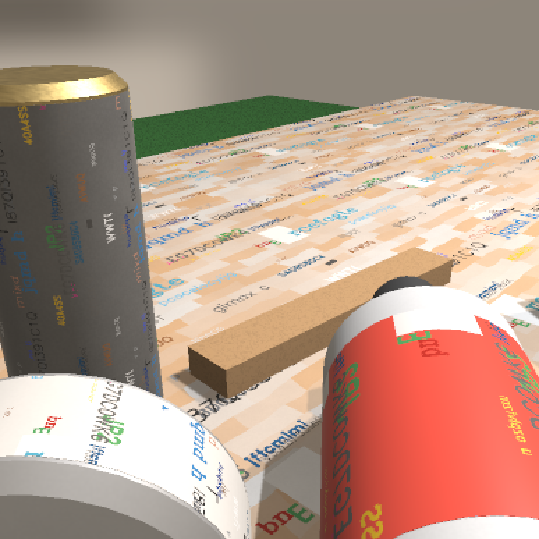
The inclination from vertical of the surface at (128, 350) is 0 deg.
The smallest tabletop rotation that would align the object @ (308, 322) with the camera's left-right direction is 42 deg.
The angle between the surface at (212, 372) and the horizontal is 89 deg.
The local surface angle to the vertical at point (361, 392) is 45 deg.
